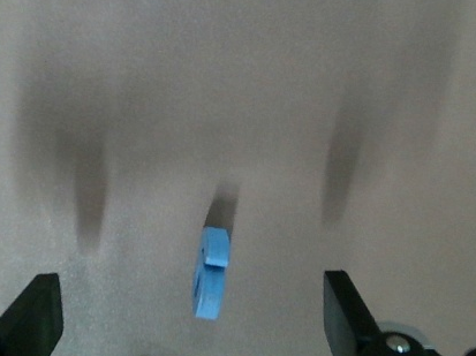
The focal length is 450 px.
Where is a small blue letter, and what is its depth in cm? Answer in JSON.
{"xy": [212, 271], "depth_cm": 15.5}
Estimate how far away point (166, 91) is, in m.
0.162
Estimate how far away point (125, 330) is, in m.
0.180
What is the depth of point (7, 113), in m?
0.158
